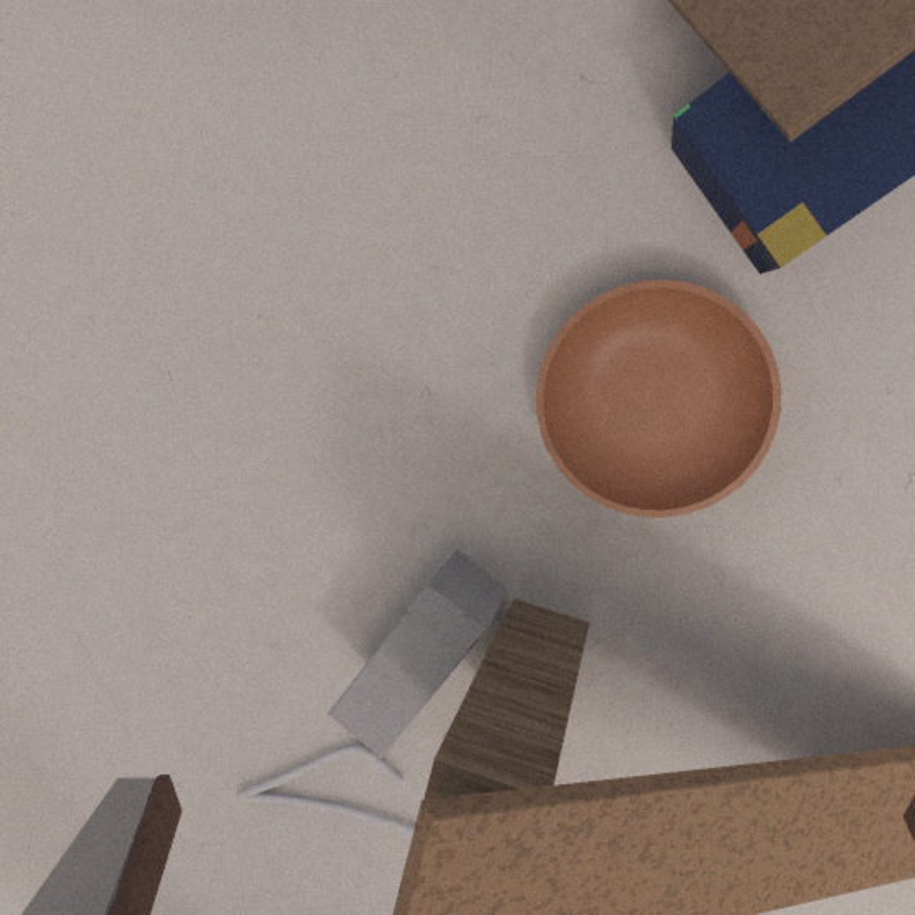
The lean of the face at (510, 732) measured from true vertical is 0 deg.
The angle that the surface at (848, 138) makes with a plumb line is 90 deg.
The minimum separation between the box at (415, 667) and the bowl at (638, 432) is 0.06 m.
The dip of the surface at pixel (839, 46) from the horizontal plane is 23 deg.
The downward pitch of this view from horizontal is 73 deg.
